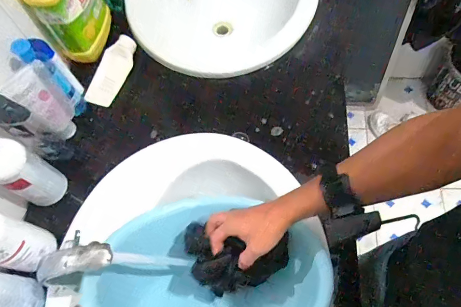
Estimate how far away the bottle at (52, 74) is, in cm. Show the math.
Opposite edges: (12, 41), (85, 109)
Physical span ≈ 18.3 cm
Apparent span = √((85 − 12)² + (109 − 41)²) = 100 px
Focal length ≈ 330 px
Depth = focal length × physical span / apparent span = 330 × 18.3 / 100 = 60.4 cm
